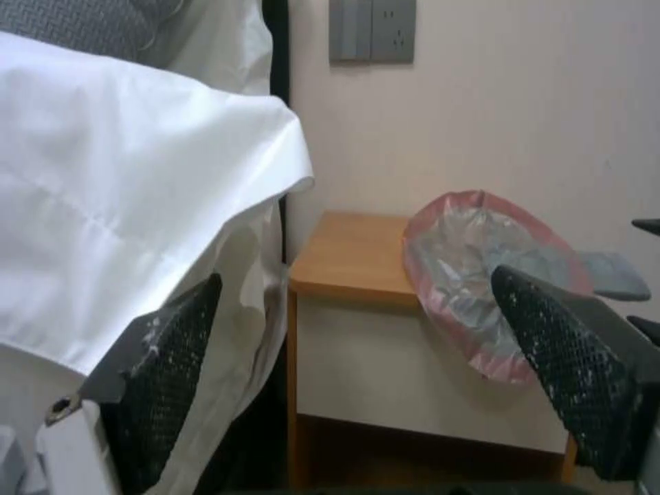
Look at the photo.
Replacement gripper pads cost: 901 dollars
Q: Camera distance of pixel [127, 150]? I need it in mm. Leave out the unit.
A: 147
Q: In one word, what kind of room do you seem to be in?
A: Bedroom
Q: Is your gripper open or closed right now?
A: Open
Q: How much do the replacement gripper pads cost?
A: 901 dollars
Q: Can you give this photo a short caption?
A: Bedside table next to a bed
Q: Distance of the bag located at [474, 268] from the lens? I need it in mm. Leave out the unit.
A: 415
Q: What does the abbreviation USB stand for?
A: Universal Serial Bus
